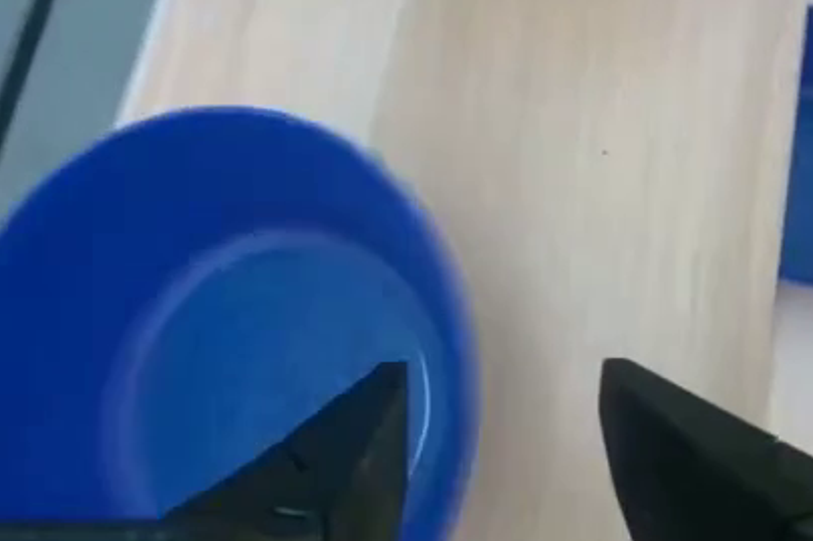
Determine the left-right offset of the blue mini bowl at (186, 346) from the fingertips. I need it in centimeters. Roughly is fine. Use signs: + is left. 8
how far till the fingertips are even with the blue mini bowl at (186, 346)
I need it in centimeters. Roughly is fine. 5
